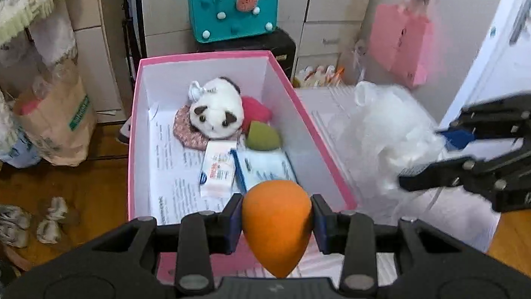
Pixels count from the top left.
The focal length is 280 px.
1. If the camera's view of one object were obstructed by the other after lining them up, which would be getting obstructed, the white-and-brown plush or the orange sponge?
the white-and-brown plush
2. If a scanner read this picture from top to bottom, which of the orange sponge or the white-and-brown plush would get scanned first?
the white-and-brown plush
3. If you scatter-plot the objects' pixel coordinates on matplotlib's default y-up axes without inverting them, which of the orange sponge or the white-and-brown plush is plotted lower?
the white-and-brown plush
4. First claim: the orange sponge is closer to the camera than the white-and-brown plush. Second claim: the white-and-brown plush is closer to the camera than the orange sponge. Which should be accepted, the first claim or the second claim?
the first claim
